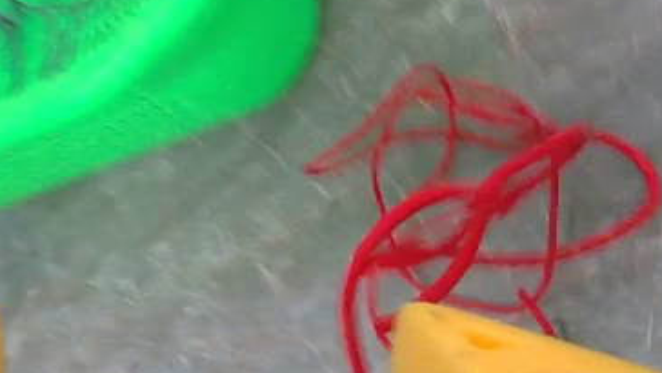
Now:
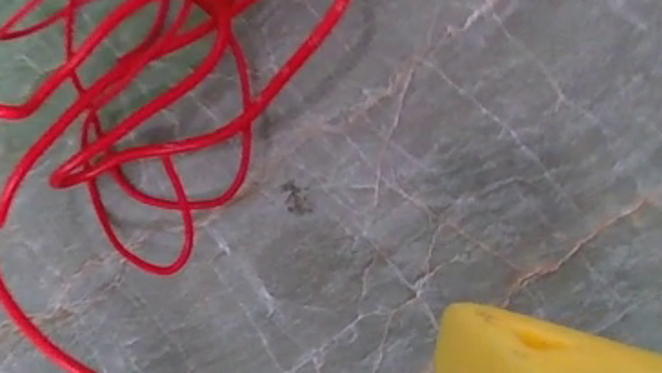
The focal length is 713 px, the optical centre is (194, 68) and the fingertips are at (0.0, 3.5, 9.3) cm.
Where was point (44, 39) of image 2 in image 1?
[338, 172]
